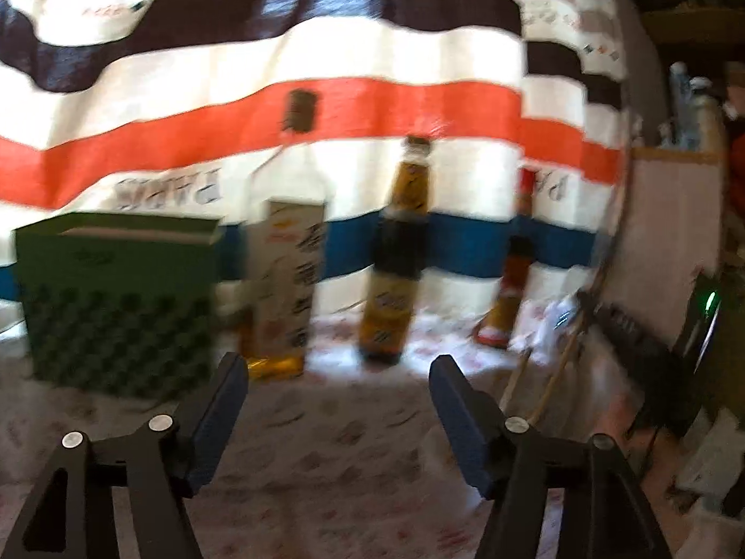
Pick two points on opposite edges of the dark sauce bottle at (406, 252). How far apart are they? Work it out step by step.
True size ~ 5.7 cm
Edge pixels: (373, 247), (427, 256)
Size in pixels = sqrt((427 - 373)**2 + (256 - 247)**2) = 55 px
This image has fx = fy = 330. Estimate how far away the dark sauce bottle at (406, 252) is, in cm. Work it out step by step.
Distance = focal length * true size / size in pixels = 330 * 5.7 / 55 = 34.2 cm
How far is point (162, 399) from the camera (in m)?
0.222
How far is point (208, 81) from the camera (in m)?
0.257
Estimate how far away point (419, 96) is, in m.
0.305
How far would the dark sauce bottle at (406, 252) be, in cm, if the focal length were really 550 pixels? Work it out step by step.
Distance = focal length * true size / size in pixels = 550 * 5.7 / 55 = 57.0 cm
